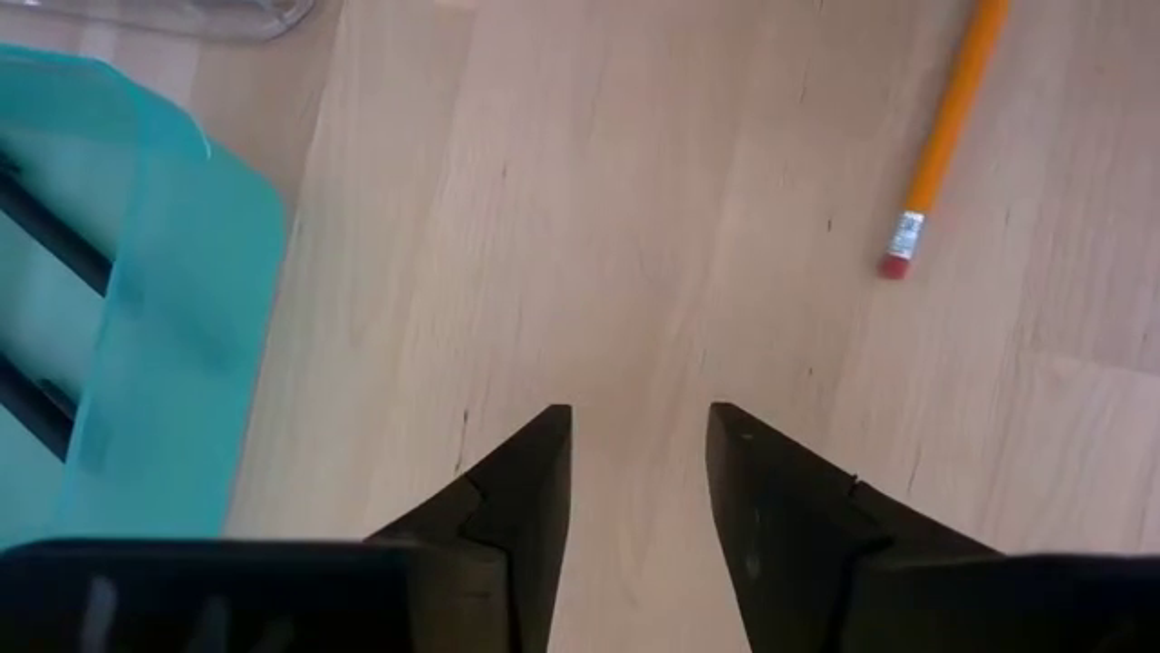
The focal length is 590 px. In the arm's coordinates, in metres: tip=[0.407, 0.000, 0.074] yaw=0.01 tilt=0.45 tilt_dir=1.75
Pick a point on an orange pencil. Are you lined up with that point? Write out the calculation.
Orange pencil: pixel (981, 38)
Going straight down, the gripper lands at: (638, 416)
Gap right in the picture: about 0.106 m
Gap up in the picture: about 0.114 m
Picture right, in the arm's axes = (cos(yaw), sin(yaw)) = (cos(0.01), sin(0.01)) = (1.000, 0.010)
Picture up, in the arm's axes = (-sin(yaw), cos(yaw)) = (-0.010, 1.000)
Move = gap right * picture right + gap up * picture up = 0.106 * (1.000, 0.010) + 0.114 * (-0.010, 1.000) = (0.105, 0.115) m
Target = tip + move = (0.407, 0.000) + (0.105, 0.115) = (0.512, 0.115) m
Distance to move = sqrt(0.105^2 + 0.115^2) = 0.156 m
Lined up (within 0.02 m)? 0.156 >= 0.02, so no
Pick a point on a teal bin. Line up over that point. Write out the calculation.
Teal bin: pixel (151, 347)
Going straight down, the gripper lands at: (638, 416)
Gap right in the picture: about -0.124 m
Gap up in the picture: about 0.019 m
Picture right, in the arm's axes = (cos(yaw), sin(yaw)) = (cos(0.01), sin(0.01)) = (1.000, 0.010)
Picture up, in the arm's axes = (-sin(yaw), cos(yaw)) = (-0.010, 1.000)
Move = gap right * picture right + gap up * picture up = -0.124 * (1.000, 0.010) + 0.019 * (-0.010, 1.000) = (-0.124, 0.018) m
Target = tip + move = (0.407, 0.000) + (-0.124, 0.018) = (0.283, 0.018) m
Distance to move = sqrt((-0.124)^2 + 0.018^2) = 0.125 m
Lined up to begin with (within 0.02 m)? 0.125 >= 0.02, so no
